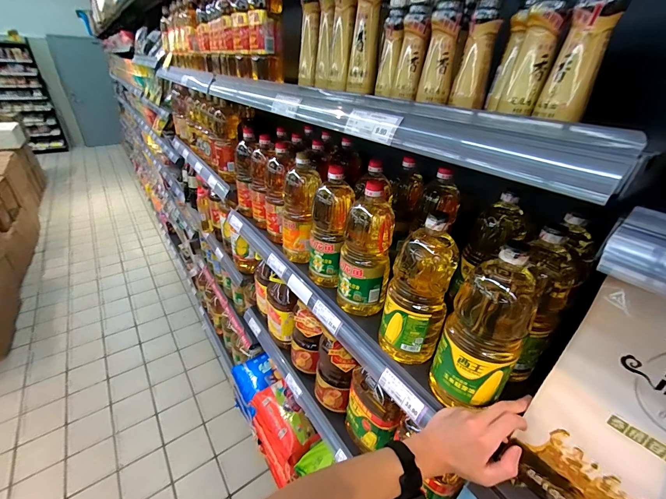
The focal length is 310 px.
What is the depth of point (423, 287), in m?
0.498
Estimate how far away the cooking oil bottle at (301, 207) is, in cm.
80.6
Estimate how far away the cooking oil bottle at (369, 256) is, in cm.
65.5
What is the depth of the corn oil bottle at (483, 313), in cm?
45.9
